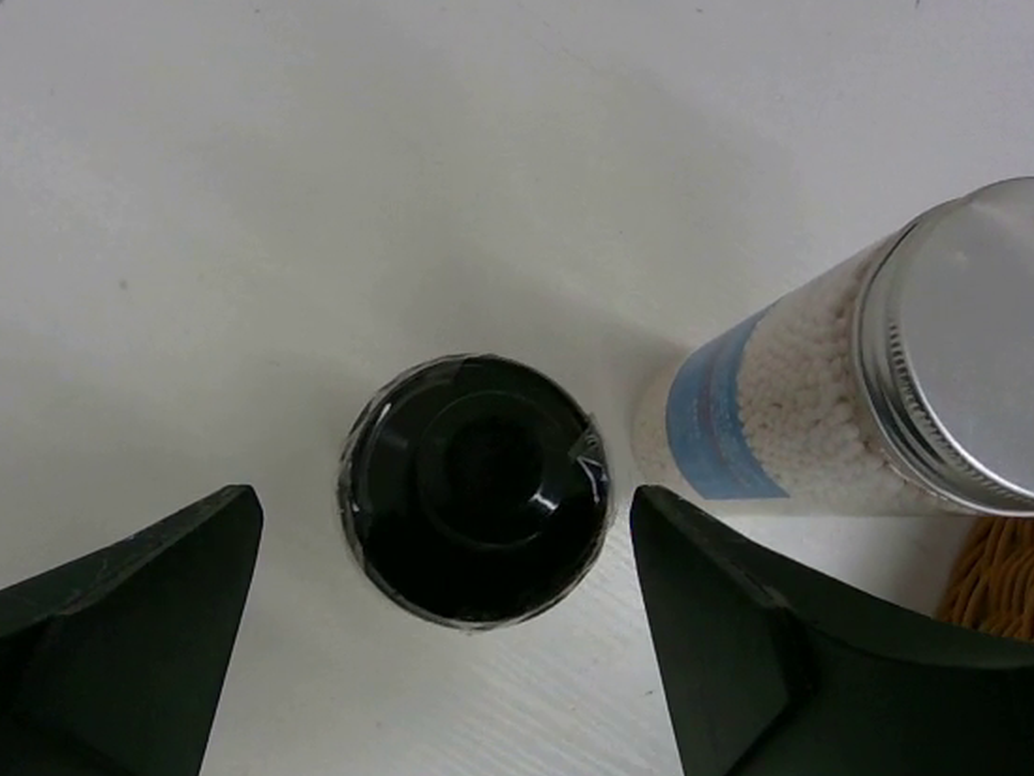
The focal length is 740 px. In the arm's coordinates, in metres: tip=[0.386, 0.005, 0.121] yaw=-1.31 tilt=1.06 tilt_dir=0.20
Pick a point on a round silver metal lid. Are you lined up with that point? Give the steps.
Round silver metal lid: pixel (971, 309)
Going straight down, the gripper lands at: (415, 524)
Offset right in the image ≈ 0.086 m
Offset up in the image ≈ 0.030 m
Image right, in the arm's axes = (cos(yaw), sin(yaw)) = (cos(-1.31), sin(-1.31)) = (0.258, -0.966)
Image up, in the arm's axes = (-sin(yaw), cos(yaw)) = (0.966, 0.258)
Move = offset right × image right + offset up × image up = 0.086 × (0.258, -0.966) + 0.030 × (0.966, 0.258) = (0.051, -0.075) m
Goal = tip + move = (0.386, 0.005) + (0.051, -0.075) = (0.437, -0.070) m
Distance to move = √(0.051² + (-0.075)²) = 0.091 m
Lined up (within 0.02 m)? 0.091 ≥ 0.02, so no
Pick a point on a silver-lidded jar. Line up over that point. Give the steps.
Silver-lidded jar: pixel (907, 384)
Going straight down, the gripper lands at: (415, 524)
Offset right in the image ≈ 0.075 m
Offset up in the image ≈ 0.017 m
Image right, in the arm's axes = (cos(yaw), sin(yaw)) = (cos(-1.31), sin(-1.31)) = (0.258, -0.966)
Image up, in the arm's axes = (-sin(yaw), cos(yaw)) = (0.966, 0.258)
Move = offset right × image right + offset up × image up = 0.075 × (0.258, -0.966) + 0.017 × (0.966, 0.258) = (0.036, -0.068) m
Goal = tip + move = (0.386, 0.005) + (0.036, -0.068) = (0.422, -0.063) m
Distance to move = √(0.036² + (-0.068)²) = 0.077 m
Lined up before the move (within 0.02 m)? 0.077 ≥ 0.02, so no
